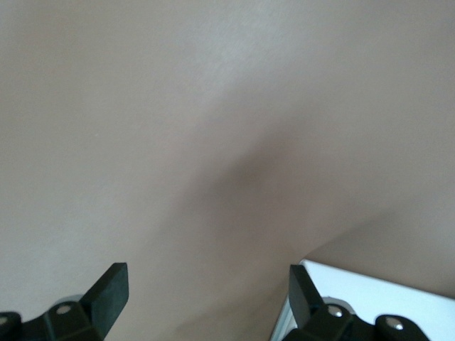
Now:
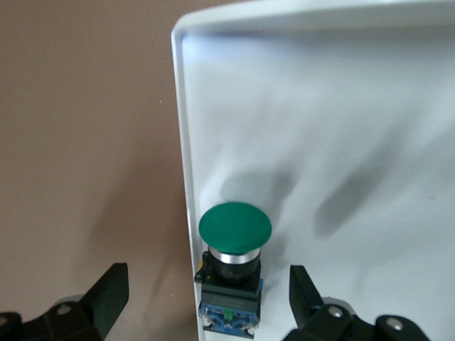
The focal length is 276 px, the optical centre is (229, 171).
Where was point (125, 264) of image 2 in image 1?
on the gripper
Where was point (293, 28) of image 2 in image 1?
[220, 237]
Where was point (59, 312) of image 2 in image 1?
on the gripper
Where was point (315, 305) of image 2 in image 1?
on the gripper
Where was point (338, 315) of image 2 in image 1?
on the gripper
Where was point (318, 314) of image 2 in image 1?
on the gripper
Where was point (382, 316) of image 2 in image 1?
on the gripper
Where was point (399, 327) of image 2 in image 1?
on the gripper
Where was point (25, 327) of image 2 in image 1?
on the gripper
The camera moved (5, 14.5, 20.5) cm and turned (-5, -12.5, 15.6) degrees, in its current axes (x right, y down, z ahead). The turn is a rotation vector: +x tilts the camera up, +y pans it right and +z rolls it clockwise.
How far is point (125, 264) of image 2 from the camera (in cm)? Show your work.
In image 1: it moves with the camera, so can't triangulate
Depth ≈ 14.9 cm
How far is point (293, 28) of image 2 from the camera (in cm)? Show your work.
In image 1: (220, 237)
Lens distortion: small
Corrected for the turn = (220, 237) rotated by (5, 12.5, -15.6) degrees = (295, 205)
Disparity in y = 205 - 28 = 177 px
Pixels from centre = 205 - 171 = 34 px
Depth = (focal length * move down - pixels from centre * move ahead) / disparity = (276 * 14.5 - 34 * 20.5) / 177 = (4002 - 697) / 177 = 3305 / 177 = 18.7 cm
